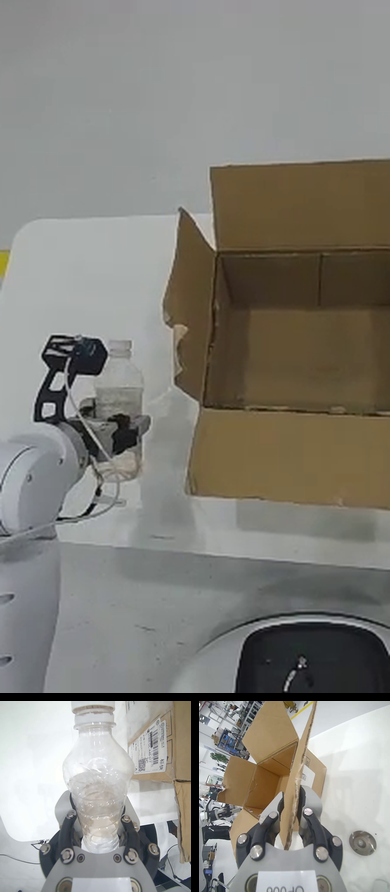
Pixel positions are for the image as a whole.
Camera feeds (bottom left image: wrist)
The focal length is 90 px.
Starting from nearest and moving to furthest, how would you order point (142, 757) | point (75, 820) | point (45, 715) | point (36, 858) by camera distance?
point (75, 820), point (142, 757), point (45, 715), point (36, 858)

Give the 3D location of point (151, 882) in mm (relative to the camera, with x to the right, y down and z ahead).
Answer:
(33, 51, 45)

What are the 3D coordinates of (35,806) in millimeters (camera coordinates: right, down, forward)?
(-191, 30, 279)

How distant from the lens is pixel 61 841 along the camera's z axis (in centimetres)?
7.1

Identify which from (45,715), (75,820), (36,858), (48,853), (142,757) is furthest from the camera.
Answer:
(36,858)

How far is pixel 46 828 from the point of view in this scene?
296mm

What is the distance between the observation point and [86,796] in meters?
0.083

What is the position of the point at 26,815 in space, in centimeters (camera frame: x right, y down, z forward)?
(-22.8, 6.3, 28.4)

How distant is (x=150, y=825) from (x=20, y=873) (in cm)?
171.7

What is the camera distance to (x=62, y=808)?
0.104 meters

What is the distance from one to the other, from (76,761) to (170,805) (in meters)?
0.369

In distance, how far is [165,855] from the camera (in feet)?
2.252

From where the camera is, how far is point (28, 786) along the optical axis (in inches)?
10.42

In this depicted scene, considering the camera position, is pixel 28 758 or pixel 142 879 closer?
pixel 142 879

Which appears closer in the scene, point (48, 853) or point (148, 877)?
point (148, 877)

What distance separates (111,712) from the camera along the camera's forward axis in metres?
0.067

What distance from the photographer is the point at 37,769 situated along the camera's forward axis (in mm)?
255

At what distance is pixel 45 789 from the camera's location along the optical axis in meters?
0.269

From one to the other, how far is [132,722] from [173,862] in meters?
1.961

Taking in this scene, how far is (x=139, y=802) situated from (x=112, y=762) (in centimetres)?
26.1

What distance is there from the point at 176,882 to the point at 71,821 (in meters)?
0.748

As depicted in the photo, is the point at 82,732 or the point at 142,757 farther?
the point at 142,757

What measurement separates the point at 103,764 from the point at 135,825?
70 mm
